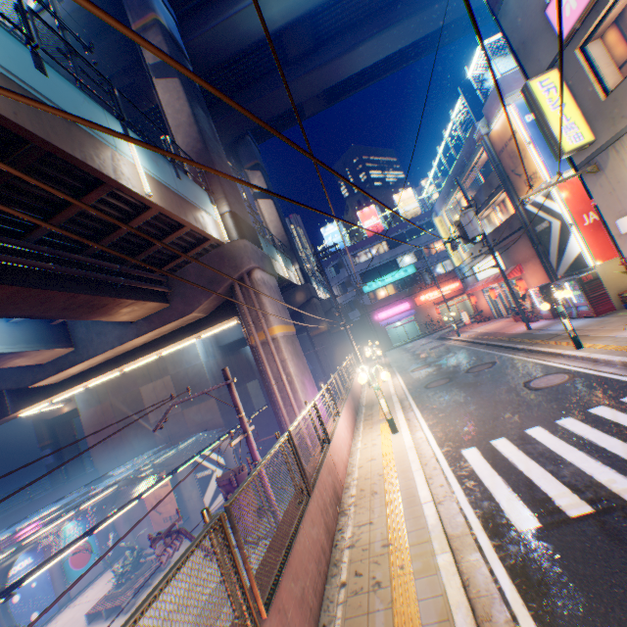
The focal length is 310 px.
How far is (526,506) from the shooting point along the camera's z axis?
5.14 m

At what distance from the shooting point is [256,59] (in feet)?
78.8

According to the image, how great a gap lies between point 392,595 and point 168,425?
2512 centimetres

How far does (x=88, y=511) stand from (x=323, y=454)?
88.3 feet

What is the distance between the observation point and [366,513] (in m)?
6.34

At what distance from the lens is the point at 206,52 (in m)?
20.7

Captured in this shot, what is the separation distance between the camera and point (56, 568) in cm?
2088

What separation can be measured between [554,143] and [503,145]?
31.5 ft

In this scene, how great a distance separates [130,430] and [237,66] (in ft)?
99.0

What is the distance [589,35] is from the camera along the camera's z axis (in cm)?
812

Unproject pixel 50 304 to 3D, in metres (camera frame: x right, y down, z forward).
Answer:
(-8.23, -0.29, 9.80)

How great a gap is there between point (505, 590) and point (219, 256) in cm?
1333

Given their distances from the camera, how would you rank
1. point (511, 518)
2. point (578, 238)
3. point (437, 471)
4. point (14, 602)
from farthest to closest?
point (14, 602) > point (578, 238) > point (437, 471) > point (511, 518)

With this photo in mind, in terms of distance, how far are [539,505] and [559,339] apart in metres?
11.1

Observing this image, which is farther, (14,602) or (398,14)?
(398,14)

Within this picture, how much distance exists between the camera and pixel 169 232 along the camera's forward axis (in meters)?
11.7

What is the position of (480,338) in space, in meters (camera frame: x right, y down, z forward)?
(11.59, 1.73, 21.75)

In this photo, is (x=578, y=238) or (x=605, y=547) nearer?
(x=605, y=547)

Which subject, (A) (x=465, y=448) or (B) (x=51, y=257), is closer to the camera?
(A) (x=465, y=448)

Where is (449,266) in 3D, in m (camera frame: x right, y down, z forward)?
(18.89, -6.48, 43.66)

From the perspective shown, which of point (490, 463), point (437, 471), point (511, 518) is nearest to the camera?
point (511, 518)

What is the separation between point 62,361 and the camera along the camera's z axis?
15172 millimetres

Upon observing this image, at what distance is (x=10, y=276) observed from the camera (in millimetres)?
8055
